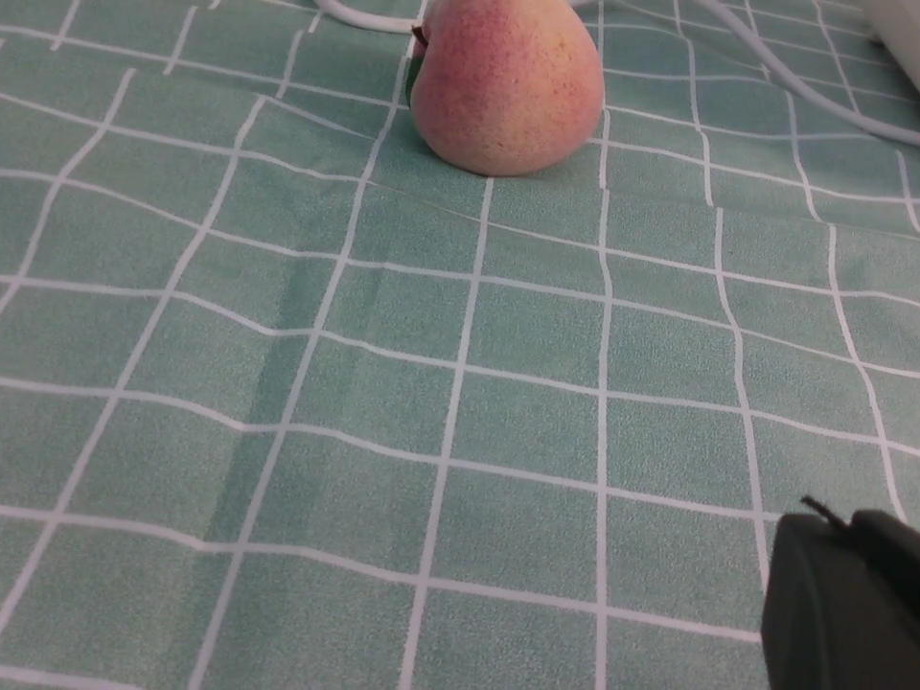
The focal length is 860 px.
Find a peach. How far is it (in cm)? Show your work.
Position in the image: (507, 65)
Endpoints: (409, 88), (603, 88)
Span in pixels = 603 - 409 = 194 px
True span ≈ 7.3 cm
Distance = focal length * true span / span in pixels = 860 * 7.3 / 194 = 32.4 cm
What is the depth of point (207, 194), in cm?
29.6
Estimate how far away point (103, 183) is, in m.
0.288
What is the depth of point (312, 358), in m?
0.256
